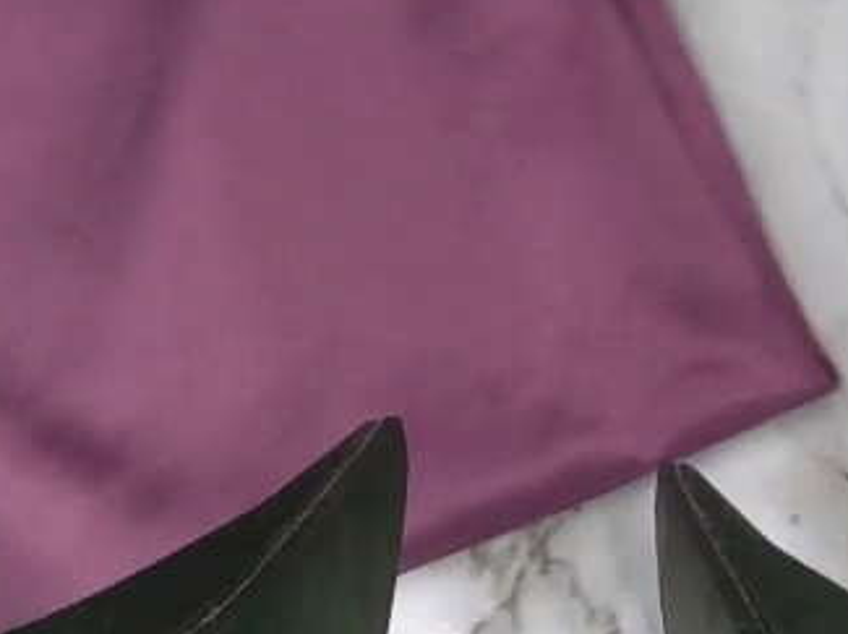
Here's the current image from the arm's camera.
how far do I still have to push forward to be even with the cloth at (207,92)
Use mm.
119 millimetres
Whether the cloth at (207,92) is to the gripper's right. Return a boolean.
false
